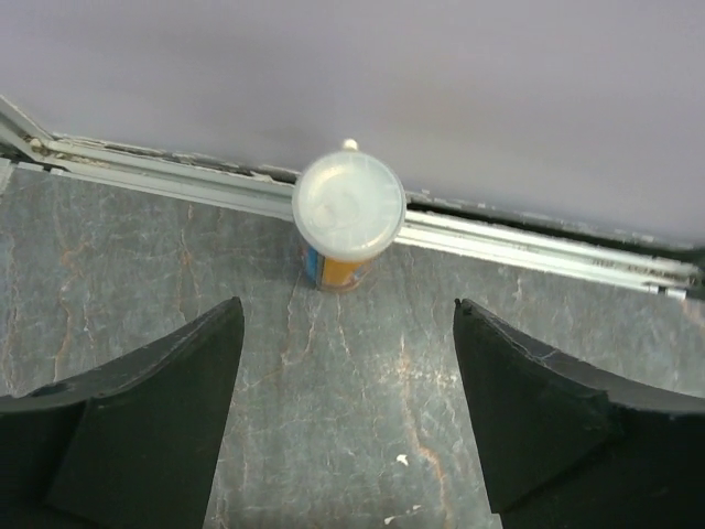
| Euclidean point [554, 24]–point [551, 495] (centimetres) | 21.7 |
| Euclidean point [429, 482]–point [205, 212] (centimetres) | 30.2 |
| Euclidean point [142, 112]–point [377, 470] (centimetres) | 36.2 |
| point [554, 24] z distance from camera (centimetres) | 21.1 |
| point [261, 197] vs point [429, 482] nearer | point [429, 482] |
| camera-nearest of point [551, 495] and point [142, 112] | point [551, 495] |
